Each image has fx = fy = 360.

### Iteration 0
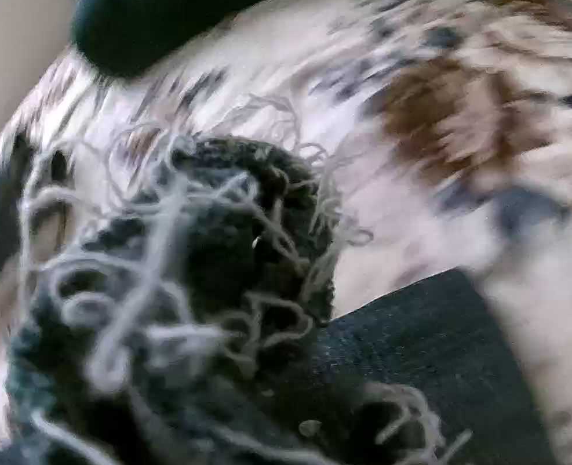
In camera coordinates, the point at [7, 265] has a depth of 0.434 meters.

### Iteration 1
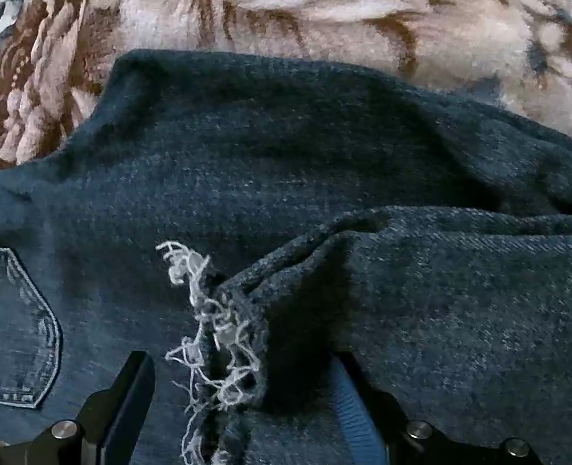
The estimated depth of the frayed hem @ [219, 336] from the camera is 0.112 meters.
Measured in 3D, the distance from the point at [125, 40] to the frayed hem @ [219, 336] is 0.138 meters.
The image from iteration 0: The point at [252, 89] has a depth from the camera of 0.328 meters.
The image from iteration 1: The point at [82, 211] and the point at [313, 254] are 0.097 meters apart.
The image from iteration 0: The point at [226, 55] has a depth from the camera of 0.383 meters.
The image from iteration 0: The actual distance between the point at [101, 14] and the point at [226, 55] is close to 0.271 meters.
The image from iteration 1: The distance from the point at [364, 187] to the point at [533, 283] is 0.064 meters.
